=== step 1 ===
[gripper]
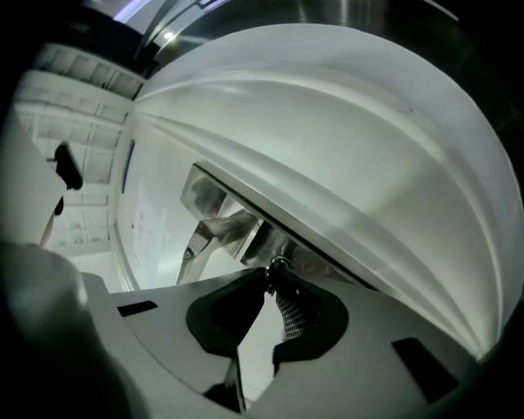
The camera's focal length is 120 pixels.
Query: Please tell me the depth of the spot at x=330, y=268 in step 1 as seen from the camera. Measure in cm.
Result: 10.5 centimeters
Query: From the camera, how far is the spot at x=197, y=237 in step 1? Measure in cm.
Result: 9.5 centimeters
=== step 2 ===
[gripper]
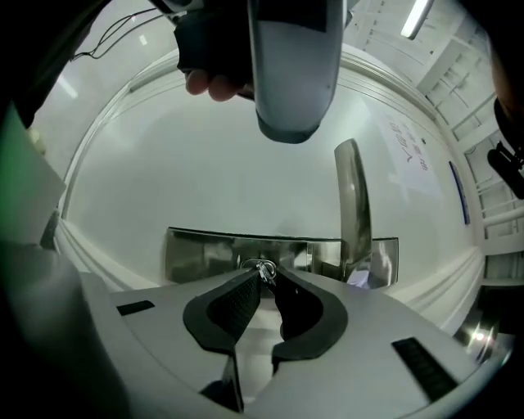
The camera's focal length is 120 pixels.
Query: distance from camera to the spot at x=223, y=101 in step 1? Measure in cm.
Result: 10.3 centimeters
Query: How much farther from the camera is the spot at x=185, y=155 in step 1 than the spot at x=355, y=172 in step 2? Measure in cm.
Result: 10.6 centimeters
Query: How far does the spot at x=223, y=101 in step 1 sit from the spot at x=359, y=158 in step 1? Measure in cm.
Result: 13.9 centimeters
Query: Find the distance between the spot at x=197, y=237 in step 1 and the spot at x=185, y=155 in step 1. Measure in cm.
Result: 17.7 centimeters
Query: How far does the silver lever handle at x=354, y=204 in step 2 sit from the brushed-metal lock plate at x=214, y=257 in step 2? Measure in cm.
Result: 14.6 centimeters
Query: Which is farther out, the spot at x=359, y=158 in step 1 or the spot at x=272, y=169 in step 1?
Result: the spot at x=272, y=169 in step 1
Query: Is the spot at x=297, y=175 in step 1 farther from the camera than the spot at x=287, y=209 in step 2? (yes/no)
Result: no
